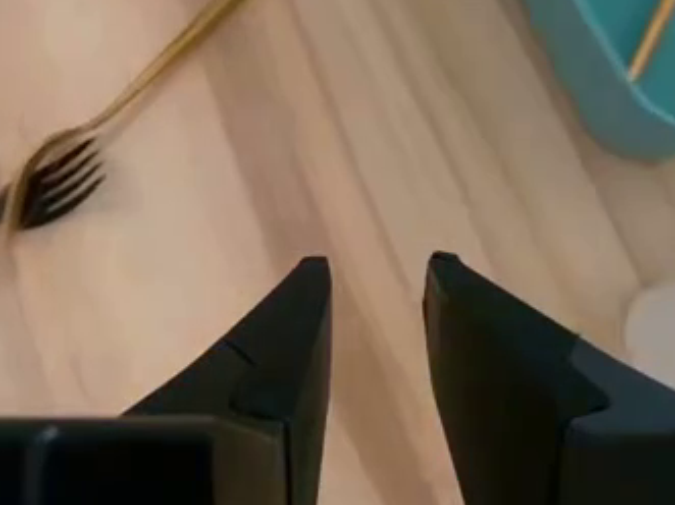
After a horizontal flip of this photo, the gripper would be on which side of the gold fork at [164, 53]: right or left? Answer in JSON.
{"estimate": "left"}
For a person standing where the camera is and facing the same way, which hand, left or right, is nearer to the gold fork at [164, 53]? Answer in JSON.
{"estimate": "left"}
